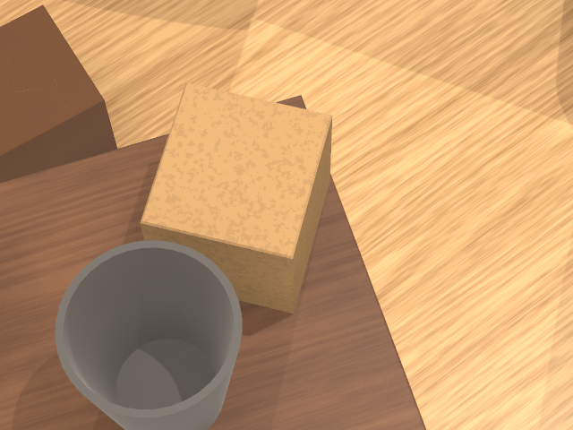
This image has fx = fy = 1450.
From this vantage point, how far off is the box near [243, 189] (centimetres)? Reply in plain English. The image puts the box near [243, 189] at a depth of 57 centimetres.
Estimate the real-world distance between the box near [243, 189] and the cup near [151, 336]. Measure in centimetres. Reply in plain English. The direct distance between the box near [243, 189] and the cup near [151, 336] works out to 8 centimetres.
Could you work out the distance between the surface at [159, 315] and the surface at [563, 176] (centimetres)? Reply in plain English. The real-world distance between the surface at [159, 315] and the surface at [563, 176] is approximately 23 centimetres.
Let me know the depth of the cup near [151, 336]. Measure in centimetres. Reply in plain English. Measured from the camera, the cup near [151, 336] is 60 centimetres away.
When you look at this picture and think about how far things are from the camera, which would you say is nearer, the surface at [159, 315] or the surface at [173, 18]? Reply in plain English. Of the surface at [159, 315] and the surface at [173, 18], nearest the camera position is the surface at [159, 315].
